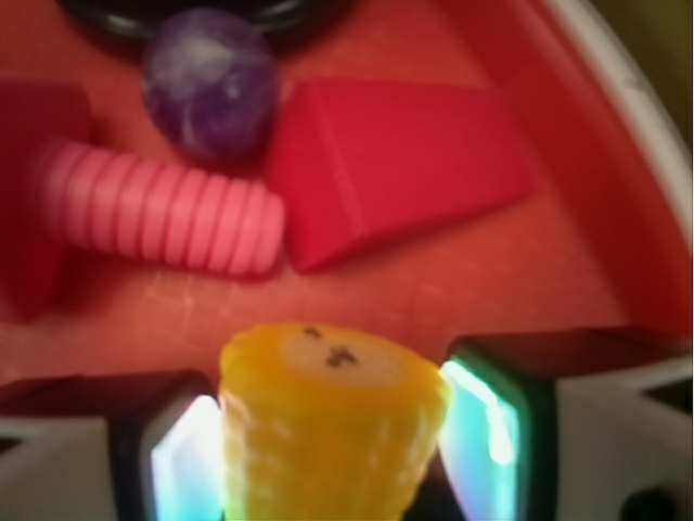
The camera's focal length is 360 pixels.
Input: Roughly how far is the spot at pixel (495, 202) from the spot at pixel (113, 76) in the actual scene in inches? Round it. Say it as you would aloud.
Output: four inches
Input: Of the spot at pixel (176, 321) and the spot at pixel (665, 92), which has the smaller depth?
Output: the spot at pixel (176, 321)
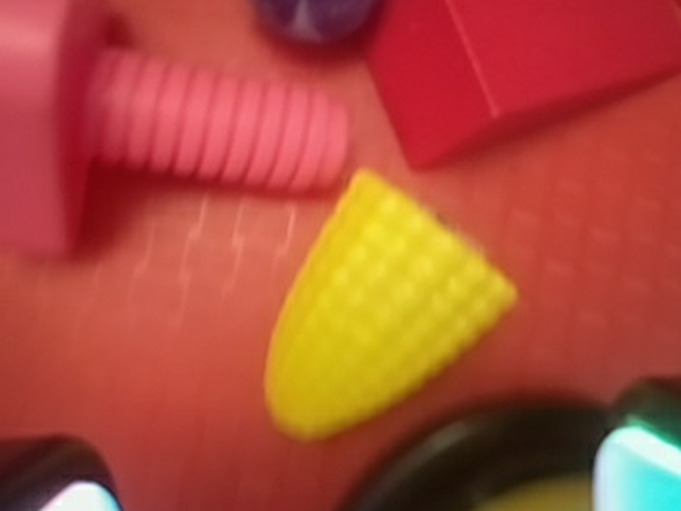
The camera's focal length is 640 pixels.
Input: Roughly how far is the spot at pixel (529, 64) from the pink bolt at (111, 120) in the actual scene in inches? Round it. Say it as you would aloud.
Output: three inches
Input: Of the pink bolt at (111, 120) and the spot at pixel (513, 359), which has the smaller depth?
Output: the pink bolt at (111, 120)
